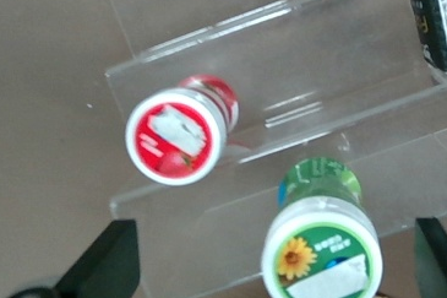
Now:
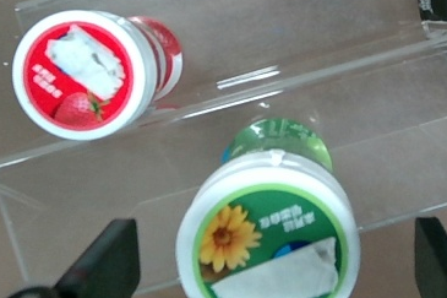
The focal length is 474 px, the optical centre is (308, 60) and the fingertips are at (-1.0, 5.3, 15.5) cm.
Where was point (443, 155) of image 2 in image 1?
[446, 175]
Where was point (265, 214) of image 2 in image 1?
[317, 242]
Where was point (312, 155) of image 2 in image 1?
[346, 191]
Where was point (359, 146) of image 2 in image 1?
[380, 171]
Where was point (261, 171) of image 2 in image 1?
[313, 214]
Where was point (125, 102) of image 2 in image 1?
[208, 157]
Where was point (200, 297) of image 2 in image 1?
[279, 296]
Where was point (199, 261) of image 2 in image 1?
[277, 274]
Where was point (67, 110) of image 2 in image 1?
[168, 165]
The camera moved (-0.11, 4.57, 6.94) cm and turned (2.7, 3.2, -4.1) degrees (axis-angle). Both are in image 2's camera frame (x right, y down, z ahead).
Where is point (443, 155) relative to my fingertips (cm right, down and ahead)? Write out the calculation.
In image 1: (446, 175)
Lens distortion: small
With the camera's turn undone = (446, 175) rotated by (-2.7, -3.2, 4.1) degrees = (410, 206)
Parallax in y = 206 − 155 = 51 px
Pixels from centre = 206 − 60 = 146 px
Depth = (focal length × move down − pixels from centre × move ahead) / parallax = (474 × 4.57 − 146 × 6.94) / 51 = (2166.18 − 1013.24) / 51 = 1152.94 / 51 = 22.6 cm
Right of the camera = (x − centre x) × depth / focal length = (443 − 308) × 22.6 / 474 = 6.4 cm
Down from the camera = (y − centre y) × depth / focal length = (155 − 60) × 22.6 / 474 = 4.5 cm
Offset = (right, down, depth) − fingertips = (6.4, 4.5, 22.6) − (-1.0, 5.3, 15.5) = (7.4, -0.8, 7.1) cm
Would closing now pinch that exact spot? no
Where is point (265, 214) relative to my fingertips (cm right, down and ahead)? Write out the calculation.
In image 1: (317, 242)
Lens distortion: small
With the camera's turn undone = (317, 242) rotated by (-2.7, -3.2, 4.1) degrees = (276, 268)
Parallax in y = 268 − 214 = 54 px
Pixels from centre = 268 − 60 = 208 px
Depth = (focal length × move down − pixels from centre × move ahead) / parallax = (474 × 4.57 − 208 × 6.94) / 54 = (2166.18 − 1443.52) / 54 = 722.66 / 54 = 13.4 cm
Right of the camera = (x − centre x) × depth / focal length = (265 − 308) × 13.4 / 474 = -1.2 cm
Down from the camera = (y − centre y) × depth / focal length = (214 − 60) × 13.4 / 474 = 4.4 cm
Offset = (right, down, depth) − fingertips = (-1.2, 4.4, 13.4) − (-1.0, 5.3, 15.5) = (-0.2, -0.9, -2.1) cm
Would closing now pinch that exact spot? maybe
